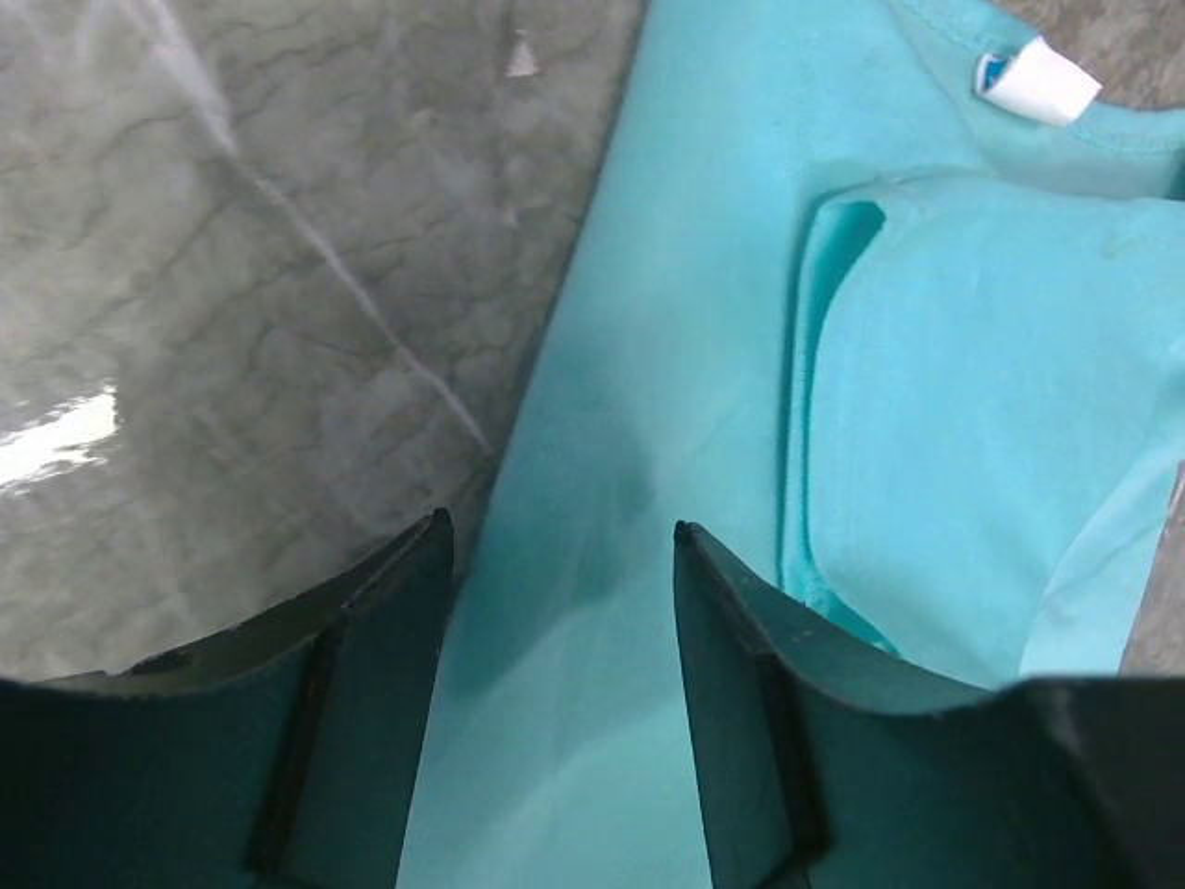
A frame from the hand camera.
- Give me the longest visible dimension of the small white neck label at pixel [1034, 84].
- 0.026 m.
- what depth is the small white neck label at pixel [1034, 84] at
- 0.183 m.
